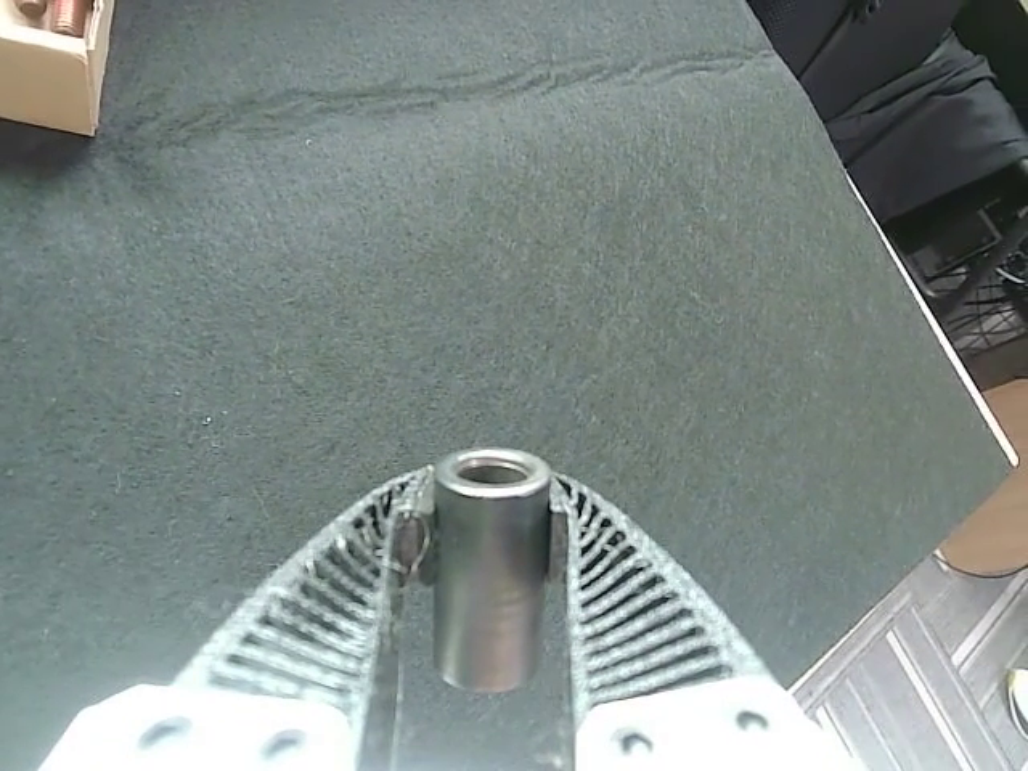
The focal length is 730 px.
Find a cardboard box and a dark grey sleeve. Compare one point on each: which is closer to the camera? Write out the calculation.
Cardboard box: pixel (48, 73), depth ≈ 23.5 cm
Dark grey sleeve: pixel (490, 579), depth ≈ 12.3 cm
Comparison: 12.3 < 23.5
Answer: dark grey sleeve
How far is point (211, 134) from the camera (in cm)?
28.3
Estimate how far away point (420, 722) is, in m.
0.244
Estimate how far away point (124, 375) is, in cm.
23.8
